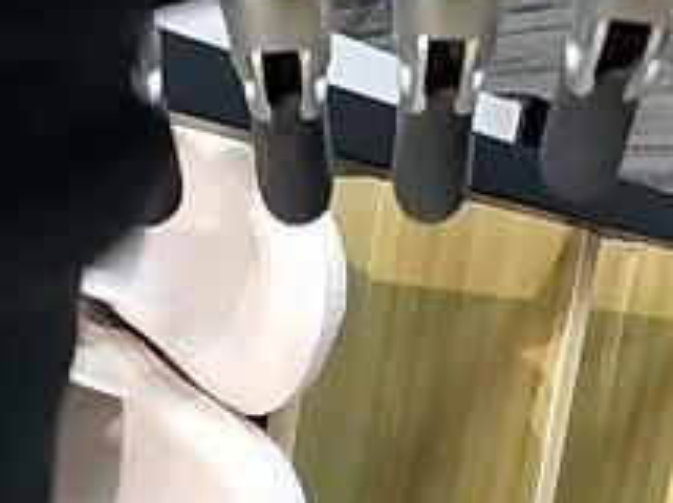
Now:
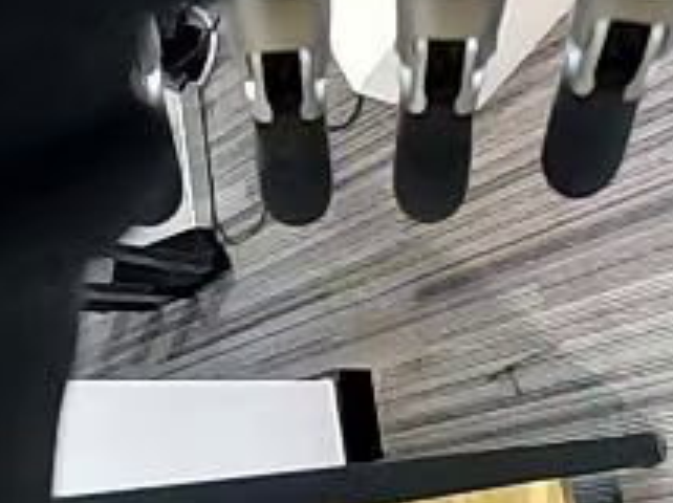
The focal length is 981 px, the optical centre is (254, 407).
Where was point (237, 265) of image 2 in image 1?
out of view
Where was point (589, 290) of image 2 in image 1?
out of view
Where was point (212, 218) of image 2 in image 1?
out of view
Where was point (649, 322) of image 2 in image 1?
out of view
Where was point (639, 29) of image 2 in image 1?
on the gripper
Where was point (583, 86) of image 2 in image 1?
on the gripper
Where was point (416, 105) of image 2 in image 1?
on the gripper
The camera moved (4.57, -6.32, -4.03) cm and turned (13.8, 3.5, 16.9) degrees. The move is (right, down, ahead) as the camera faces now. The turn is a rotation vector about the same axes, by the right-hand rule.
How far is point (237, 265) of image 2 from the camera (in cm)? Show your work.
Match in image 1: out of view, so can't triangulate
Estimated depth ≈ 105.0 cm
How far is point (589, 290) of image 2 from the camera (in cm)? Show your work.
Match in image 1: out of view, so can't triangulate
Estimated depth ≈ 74.9 cm
